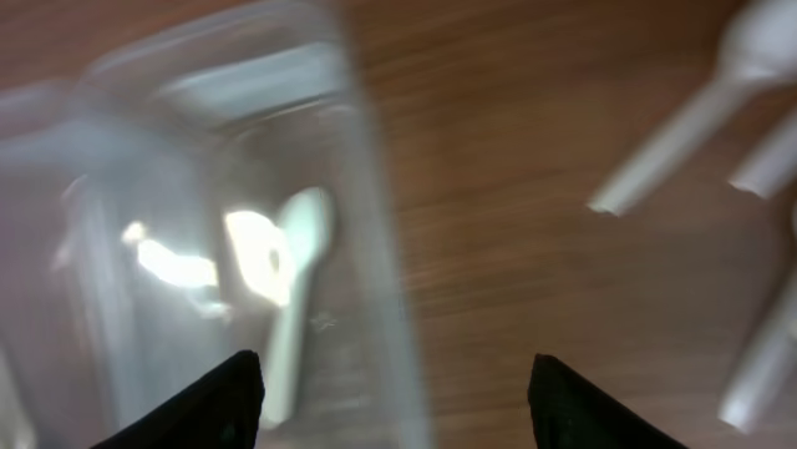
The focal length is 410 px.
Distance and direction, both horizontal and vertical, from the gripper's aim to the pale plastic utensil seen at x=760, y=49? 8.3 in right, 2.6 in up.
Would the hand remain short of the pale plastic utensil seen at x=760, y=49 following a 17 in forward move along its axis? No.
